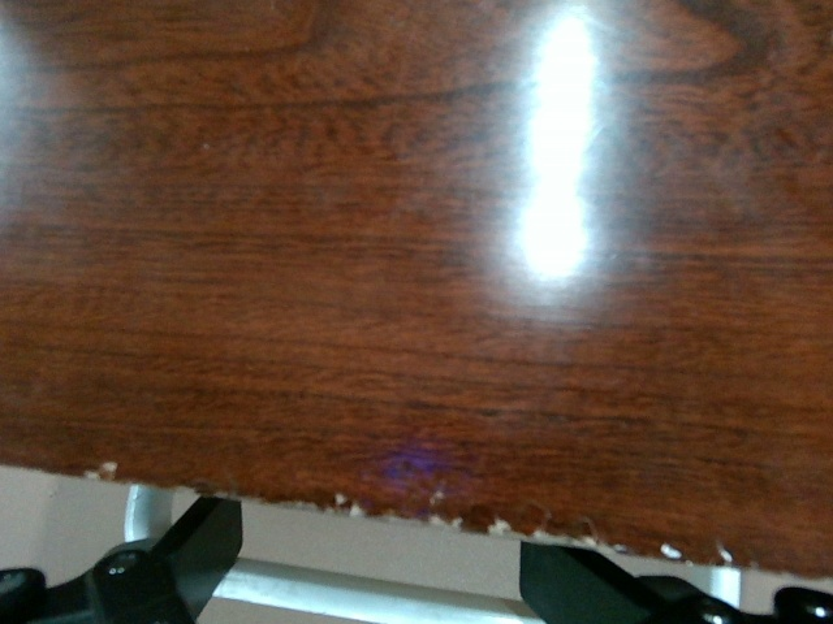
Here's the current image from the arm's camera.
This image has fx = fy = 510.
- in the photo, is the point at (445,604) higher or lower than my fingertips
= Lower.
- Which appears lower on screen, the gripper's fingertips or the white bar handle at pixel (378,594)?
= The white bar handle at pixel (378,594).
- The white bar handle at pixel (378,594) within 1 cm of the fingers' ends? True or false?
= False.
